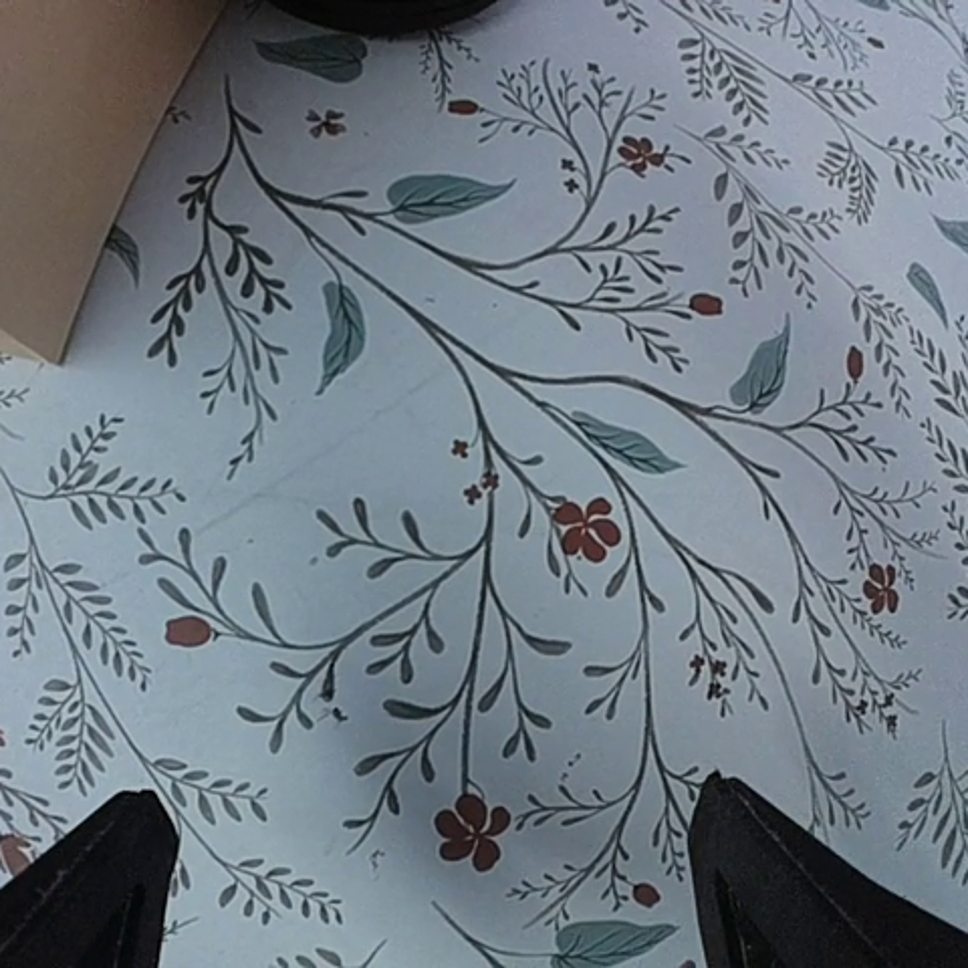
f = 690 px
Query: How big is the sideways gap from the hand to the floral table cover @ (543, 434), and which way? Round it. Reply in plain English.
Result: Laterally, the floral table cover lies away from the gripper tips by 1 inch right.
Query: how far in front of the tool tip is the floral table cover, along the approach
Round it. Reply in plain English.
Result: Projected onto the approach axis, the distance from the fingertips to the floral table cover comes to 3 inches.
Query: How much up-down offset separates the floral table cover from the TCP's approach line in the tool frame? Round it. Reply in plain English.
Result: From the hand camera's perspective, the floral table cover is offset from the gripper centerline by 1 inch up.
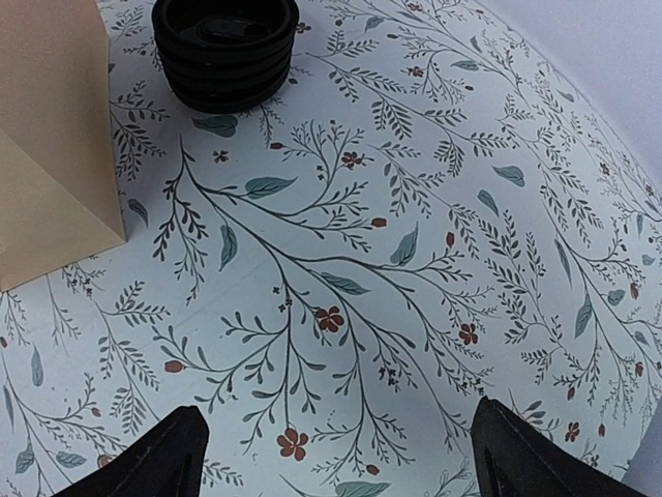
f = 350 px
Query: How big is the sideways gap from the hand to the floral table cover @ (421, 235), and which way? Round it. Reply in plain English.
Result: Laterally, the floral table cover lies away from the gripper tips by 2 inches right.
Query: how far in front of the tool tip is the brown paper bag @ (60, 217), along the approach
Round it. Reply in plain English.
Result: Projected onto the approach axis, the distance from the fingertips to the brown paper bag comes to 3 inches.
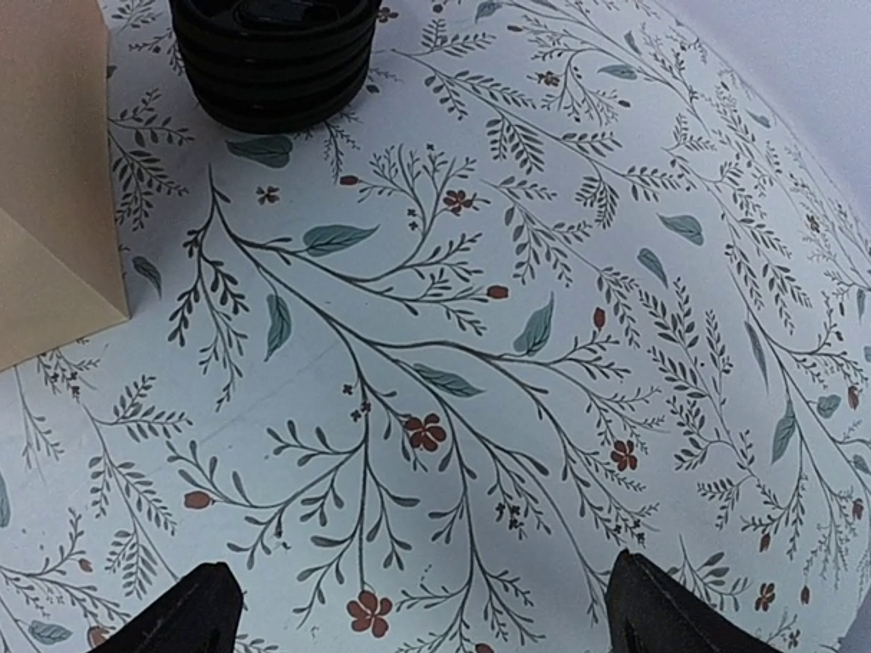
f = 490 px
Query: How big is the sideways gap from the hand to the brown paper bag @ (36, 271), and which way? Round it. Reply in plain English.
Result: Laterally, the brown paper bag lies away from the gripper tips by 5 inches left.
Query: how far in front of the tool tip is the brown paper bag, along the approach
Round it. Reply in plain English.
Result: Projected onto the approach axis, the distance from the fingertips to the brown paper bag comes to 2 inches.
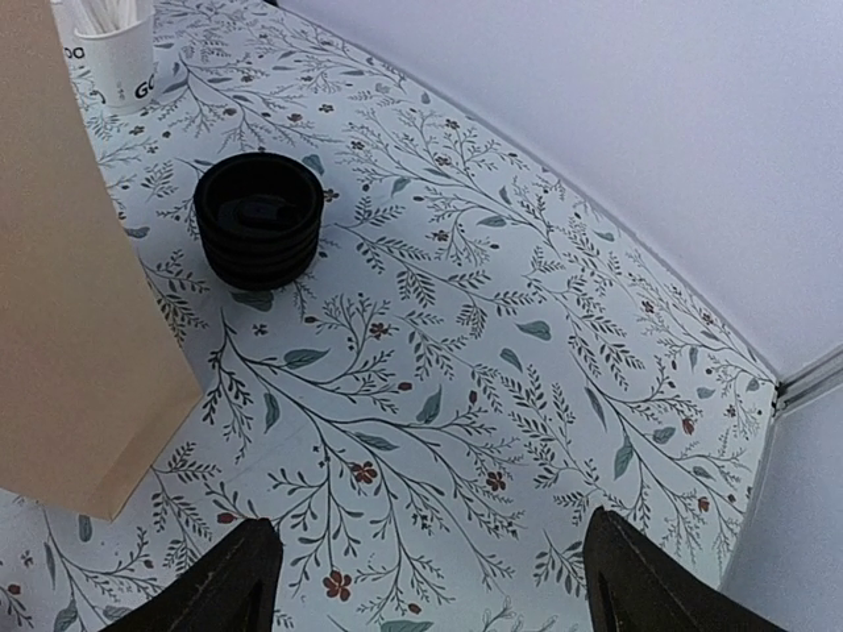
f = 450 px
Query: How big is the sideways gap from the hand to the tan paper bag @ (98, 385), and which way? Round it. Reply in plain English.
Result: Laterally, the tan paper bag lies away from the gripper tips by 6 inches left.
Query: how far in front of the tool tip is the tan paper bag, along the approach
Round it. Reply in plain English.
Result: Projected onto the approach axis, the distance from the fingertips to the tan paper bag comes to 3 inches.
